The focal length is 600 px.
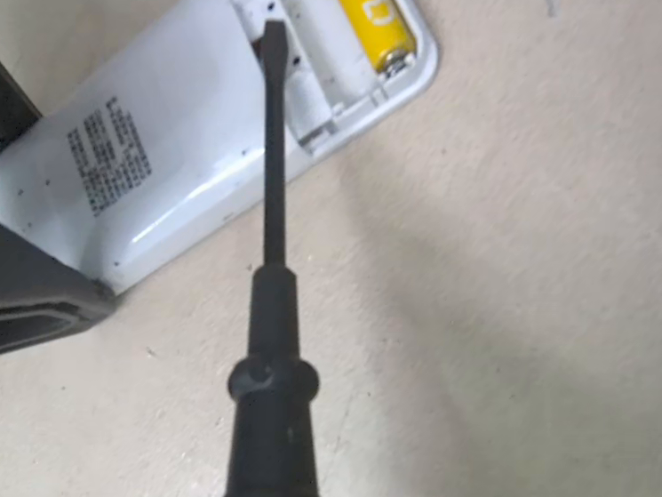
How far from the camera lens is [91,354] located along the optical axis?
0.172 metres

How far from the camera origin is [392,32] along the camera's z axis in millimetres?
145

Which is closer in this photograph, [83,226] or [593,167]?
[593,167]

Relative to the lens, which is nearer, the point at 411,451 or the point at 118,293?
the point at 411,451

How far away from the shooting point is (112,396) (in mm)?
167

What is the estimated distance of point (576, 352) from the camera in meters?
0.130

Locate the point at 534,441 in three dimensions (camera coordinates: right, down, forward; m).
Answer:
(0.042, 0.039, 0.129)

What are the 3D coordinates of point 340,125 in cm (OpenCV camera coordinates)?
(0.1, -2.7, 15.0)

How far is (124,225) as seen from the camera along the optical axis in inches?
6.00

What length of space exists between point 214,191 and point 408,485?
3.15 inches

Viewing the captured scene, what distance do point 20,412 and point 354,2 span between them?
14.9 cm

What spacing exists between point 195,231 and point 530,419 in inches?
3.52

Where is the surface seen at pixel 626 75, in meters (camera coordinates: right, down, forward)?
(0.060, -0.033, 0.135)

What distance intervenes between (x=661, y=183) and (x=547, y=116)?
26mm

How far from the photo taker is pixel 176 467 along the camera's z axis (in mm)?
156

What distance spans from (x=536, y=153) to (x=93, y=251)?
0.360 feet

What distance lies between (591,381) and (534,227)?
32 mm

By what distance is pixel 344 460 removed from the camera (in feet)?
0.466

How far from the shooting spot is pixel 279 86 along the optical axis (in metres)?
0.140

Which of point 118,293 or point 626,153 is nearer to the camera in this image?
point 626,153

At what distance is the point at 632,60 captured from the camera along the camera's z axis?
135 millimetres
